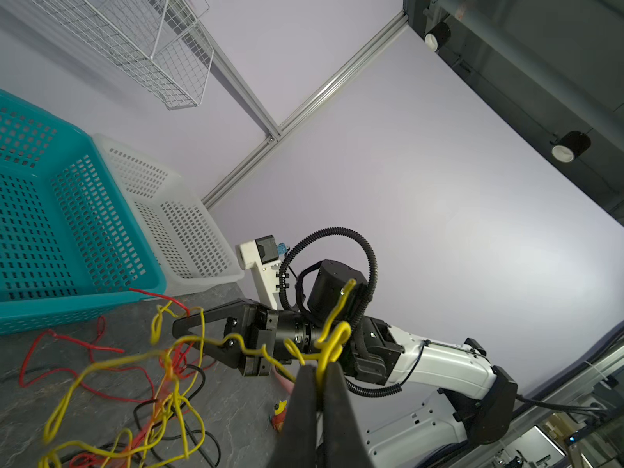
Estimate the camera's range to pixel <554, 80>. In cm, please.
Pixel <554, 80> sits about 177.7 centimetres away.
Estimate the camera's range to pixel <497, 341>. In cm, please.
Pixel <497, 341> sits about 71.4 centimetres away.
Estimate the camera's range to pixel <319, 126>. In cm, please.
Pixel <319, 126> sits about 91.1 centimetres away.
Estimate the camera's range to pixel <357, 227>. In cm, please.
Pixel <357, 227> sits about 84.1 centimetres away.
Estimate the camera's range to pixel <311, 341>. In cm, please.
Pixel <311, 341> sits about 33.1 centimetres away.
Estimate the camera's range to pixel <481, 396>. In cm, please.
Pixel <481, 396> sits about 41.7 centimetres away.
